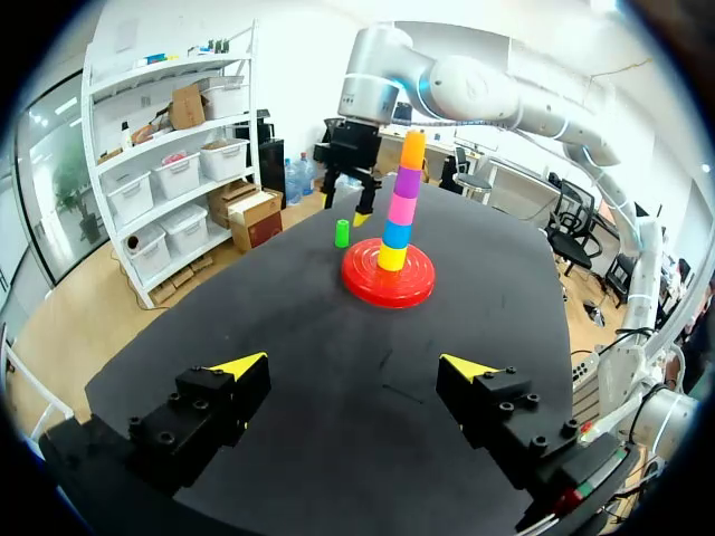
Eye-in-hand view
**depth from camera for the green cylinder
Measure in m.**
About 0.485 m.

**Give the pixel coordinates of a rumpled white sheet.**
I can't spot any rumpled white sheet.

